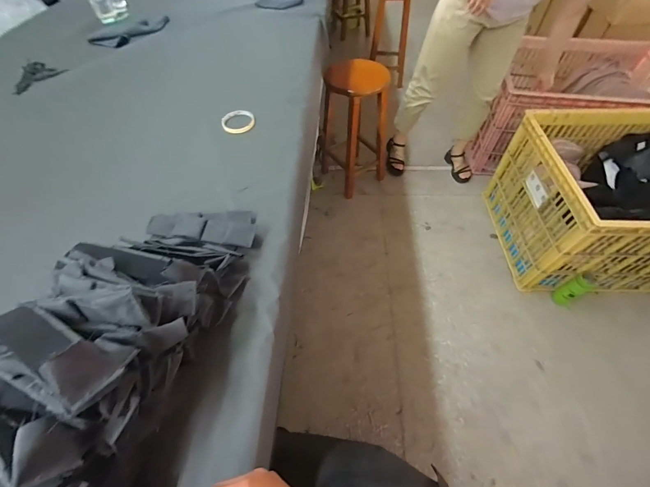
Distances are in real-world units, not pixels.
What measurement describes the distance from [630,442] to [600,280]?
633mm

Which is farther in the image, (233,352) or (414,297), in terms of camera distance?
(414,297)

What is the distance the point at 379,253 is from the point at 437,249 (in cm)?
32.8

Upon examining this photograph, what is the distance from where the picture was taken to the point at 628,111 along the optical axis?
4.658ft

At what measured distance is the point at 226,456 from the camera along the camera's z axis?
0.38 meters

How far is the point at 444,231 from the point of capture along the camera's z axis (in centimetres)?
160.5

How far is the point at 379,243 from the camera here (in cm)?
156.8

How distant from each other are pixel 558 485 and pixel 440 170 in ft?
5.25

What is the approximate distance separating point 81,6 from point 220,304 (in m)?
1.68

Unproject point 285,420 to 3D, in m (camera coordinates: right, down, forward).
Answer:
(-0.149, 0.663, 1.106)

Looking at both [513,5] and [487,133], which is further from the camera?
[487,133]

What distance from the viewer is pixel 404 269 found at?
1.46 metres

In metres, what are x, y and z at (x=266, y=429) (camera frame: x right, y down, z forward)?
(-0.083, 0.267, 0.423)

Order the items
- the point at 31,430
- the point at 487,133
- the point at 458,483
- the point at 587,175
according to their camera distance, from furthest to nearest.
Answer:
the point at 487,133 > the point at 587,175 > the point at 458,483 > the point at 31,430

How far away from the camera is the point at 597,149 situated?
5.106ft

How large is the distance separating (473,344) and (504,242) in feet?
1.97

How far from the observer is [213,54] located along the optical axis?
1101 mm

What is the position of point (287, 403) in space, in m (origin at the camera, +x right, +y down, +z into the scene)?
(-0.143, 0.618, 1.137)

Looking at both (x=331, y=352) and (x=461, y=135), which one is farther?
(x=461, y=135)

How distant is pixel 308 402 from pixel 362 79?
1476mm

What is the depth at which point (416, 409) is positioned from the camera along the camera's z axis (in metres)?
1.13

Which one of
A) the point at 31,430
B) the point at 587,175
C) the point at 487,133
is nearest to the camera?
the point at 31,430

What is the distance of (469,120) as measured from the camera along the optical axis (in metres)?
1.74
